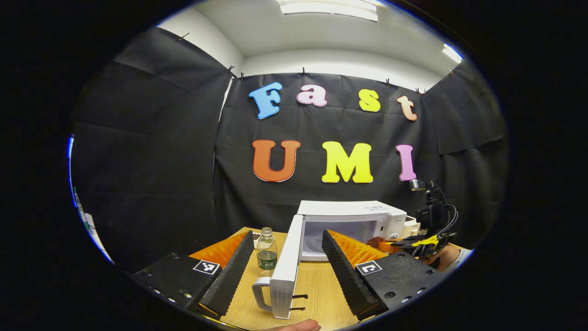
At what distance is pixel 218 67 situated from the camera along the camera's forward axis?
0.761 meters

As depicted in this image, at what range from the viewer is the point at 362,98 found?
934mm

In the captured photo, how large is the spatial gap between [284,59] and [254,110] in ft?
3.019

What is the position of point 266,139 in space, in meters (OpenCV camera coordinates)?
(-0.170, -0.203, 0.924)

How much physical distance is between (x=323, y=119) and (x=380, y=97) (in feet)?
1.931

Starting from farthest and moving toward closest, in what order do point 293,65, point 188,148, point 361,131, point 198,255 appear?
1. point 293,65
2. point 361,131
3. point 188,148
4. point 198,255

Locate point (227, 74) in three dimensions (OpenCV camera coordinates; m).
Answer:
(-0.517, -0.830, 0.858)

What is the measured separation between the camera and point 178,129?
1.988 feet

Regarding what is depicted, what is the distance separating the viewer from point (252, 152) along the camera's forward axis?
0.909 metres

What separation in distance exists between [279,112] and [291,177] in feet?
1.692

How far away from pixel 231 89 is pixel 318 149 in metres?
0.877

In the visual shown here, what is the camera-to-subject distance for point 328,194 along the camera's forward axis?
857 mm

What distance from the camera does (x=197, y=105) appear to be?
27.34 inches

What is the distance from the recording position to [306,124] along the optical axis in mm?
933

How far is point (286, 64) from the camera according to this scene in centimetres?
117.8

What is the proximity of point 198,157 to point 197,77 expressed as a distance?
616 millimetres

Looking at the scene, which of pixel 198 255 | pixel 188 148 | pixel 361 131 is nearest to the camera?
pixel 198 255

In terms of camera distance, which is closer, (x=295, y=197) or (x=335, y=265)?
(x=335, y=265)

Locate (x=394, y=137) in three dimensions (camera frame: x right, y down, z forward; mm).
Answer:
(729, -238, 845)

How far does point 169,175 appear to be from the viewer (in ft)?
1.859

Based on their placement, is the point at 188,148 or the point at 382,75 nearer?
the point at 188,148

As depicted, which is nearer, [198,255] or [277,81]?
[198,255]

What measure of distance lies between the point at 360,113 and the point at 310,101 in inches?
14.81
